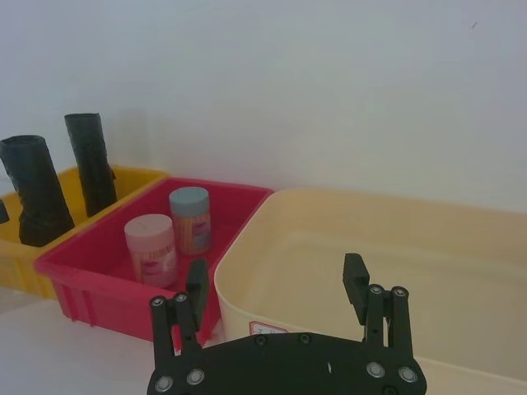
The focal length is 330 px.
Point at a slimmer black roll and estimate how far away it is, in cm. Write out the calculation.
Pixel: (85, 127)
Edge pixels: (77, 165), (106, 159)
Size in the image = sqrt((106 - 77)^2 + (165 - 159)^2) = 30 px
Actual size ≈ 3.9 cm
Distance = focal length * actual size / size in the image = 330 * 3.9 / 30 = 42.9 cm
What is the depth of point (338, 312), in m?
0.341
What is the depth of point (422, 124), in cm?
38.1
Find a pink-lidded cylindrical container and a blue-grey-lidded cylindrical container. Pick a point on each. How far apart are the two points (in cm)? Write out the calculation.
Pink-lidded cylindrical container: pixel (149, 232), depth ≈ 32.8 cm
Blue-grey-lidded cylindrical container: pixel (189, 201), depth ≈ 39.5 cm
Gap in the image plane ≈ 4.0 cm
Depth gap = 39.5 - 32.8 = 6.7 cm
Straight-line distance = sqrt(gap in the image plane^2 + depth gap^2) = sqrt(4.0^2 + 6.7^2) = 7.8 cm
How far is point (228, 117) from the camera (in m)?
0.457
